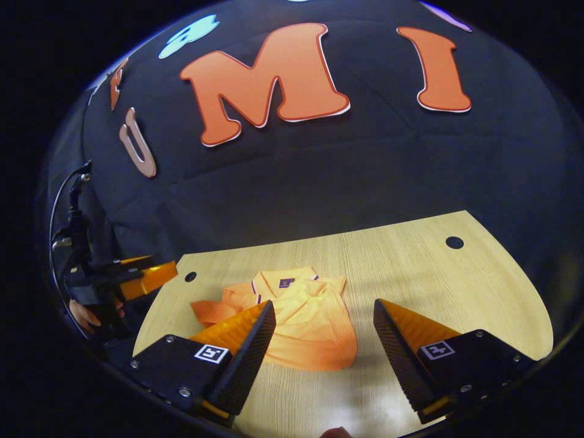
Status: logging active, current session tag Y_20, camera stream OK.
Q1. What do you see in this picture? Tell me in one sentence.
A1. An orange collared shirt lies on a light wooden table between black and orange gripper jaws, with large cut-out letters on a dark cloth backdrop behind it.

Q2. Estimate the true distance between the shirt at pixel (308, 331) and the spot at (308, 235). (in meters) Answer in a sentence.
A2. Measured point to point, the shirt at pixel (308, 331) and the spot at (308, 235) are 0.351 meters apart.

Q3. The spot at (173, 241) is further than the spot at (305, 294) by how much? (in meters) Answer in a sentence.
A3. The depth of the spot at (173, 241) minus the depth of the spot at (305, 294) comes out to 0.336 meters.

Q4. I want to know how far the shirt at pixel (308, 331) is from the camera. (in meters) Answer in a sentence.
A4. The shirt at pixel (308, 331) is at a depth of 0.305 meters.

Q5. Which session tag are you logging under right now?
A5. The current session tag is Y_20.

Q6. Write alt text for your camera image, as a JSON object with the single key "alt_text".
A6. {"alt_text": "Fisheye view past two black and orange gripper fingers towards an orange shirt on a pale wooden table, with colourful letters on a dark cloth behind."}

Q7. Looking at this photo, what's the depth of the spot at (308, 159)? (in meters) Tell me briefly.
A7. The depth of the spot at (308, 159) is 0.430 meters.

